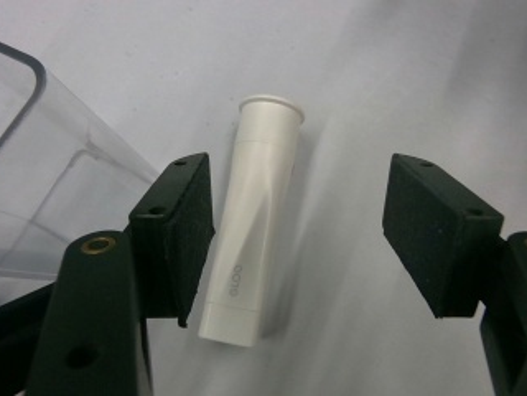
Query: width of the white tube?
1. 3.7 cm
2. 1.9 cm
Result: 2. 1.9 cm
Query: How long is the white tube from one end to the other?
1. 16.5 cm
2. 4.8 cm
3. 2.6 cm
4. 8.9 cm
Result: 4. 8.9 cm
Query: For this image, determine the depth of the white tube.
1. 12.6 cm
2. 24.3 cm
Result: 1. 12.6 cm
